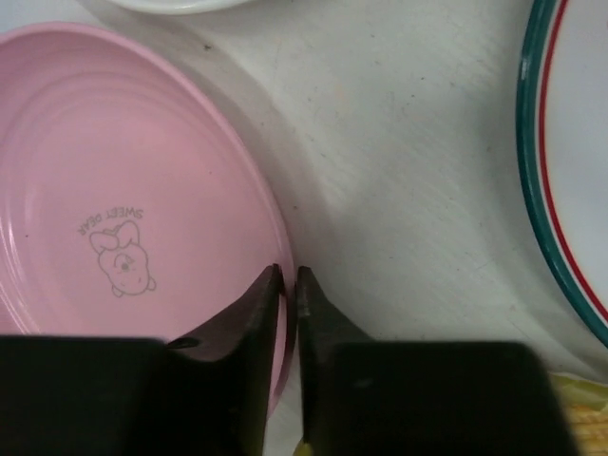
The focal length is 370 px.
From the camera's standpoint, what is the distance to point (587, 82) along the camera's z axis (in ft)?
0.31

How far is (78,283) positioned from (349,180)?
0.16m

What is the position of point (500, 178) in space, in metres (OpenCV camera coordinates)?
(0.063, -0.018, 0.118)

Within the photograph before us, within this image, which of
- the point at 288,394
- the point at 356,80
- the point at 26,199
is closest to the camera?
the point at 356,80

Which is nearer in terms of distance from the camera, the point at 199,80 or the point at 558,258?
the point at 558,258

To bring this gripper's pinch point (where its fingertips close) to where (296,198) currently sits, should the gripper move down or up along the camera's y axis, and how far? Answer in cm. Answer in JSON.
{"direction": "up", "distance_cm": 3.0}

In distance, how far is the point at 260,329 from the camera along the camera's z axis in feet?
0.31

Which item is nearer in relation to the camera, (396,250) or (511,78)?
(511,78)

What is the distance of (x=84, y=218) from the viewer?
0.18 metres

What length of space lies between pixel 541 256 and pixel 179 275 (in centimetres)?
14.6

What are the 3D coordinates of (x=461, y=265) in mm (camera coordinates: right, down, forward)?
(55, 11, 129)

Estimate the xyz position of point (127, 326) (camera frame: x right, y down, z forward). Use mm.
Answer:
(-91, 48, 191)

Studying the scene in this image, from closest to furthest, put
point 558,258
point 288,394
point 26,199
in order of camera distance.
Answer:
point 558,258
point 288,394
point 26,199

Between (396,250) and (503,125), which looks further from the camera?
(396,250)

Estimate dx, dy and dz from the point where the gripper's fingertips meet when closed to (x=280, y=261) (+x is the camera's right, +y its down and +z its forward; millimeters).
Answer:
(-3, -5, 1)

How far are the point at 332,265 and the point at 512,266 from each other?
63 mm

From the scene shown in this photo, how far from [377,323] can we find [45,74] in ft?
0.58

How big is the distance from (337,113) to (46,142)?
0.14m

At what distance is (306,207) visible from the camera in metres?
0.14

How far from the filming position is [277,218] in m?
0.15

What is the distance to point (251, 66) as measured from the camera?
0.14 m

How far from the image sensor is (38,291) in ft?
0.67

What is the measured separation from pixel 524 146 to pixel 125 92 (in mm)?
149

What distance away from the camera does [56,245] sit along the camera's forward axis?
0.19 m

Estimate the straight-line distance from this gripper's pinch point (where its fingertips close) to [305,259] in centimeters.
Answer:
0.9

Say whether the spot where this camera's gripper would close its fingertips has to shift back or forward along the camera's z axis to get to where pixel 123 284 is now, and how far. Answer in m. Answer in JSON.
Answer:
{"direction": "forward", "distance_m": 0.036}

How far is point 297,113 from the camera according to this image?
136 mm
